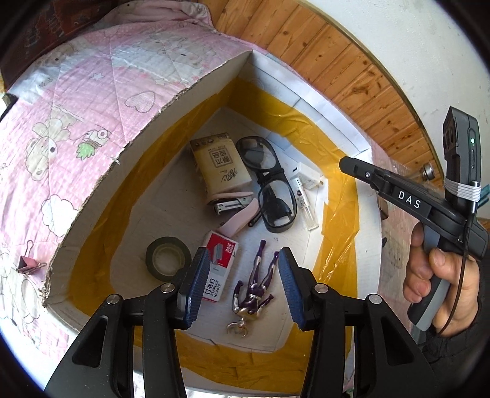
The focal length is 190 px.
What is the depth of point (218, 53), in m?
0.354
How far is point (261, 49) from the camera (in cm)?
43.8
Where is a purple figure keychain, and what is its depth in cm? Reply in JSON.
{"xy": [249, 310], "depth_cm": 18.7}
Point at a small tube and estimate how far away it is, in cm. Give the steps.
Position in the image: (303, 203)
Endpoints: (294, 178), (313, 229)
Apparent size = sqrt((313 - 294)^2 + (229 - 178)^2) = 54 px
Real size: about 8.5 cm
Depth = focal length * real size / apparent size = 190 * 8.5 / 54 = 29.9 cm
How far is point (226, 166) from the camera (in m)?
0.220
